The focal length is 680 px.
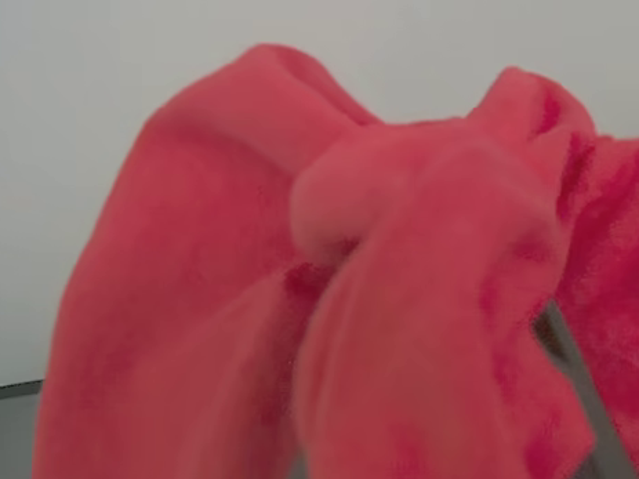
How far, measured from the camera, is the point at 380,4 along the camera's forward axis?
48.8 centimetres

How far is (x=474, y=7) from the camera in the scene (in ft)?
1.59

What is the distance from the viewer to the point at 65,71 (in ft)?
1.81

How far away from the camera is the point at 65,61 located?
0.54m

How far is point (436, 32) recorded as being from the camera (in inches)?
19.90
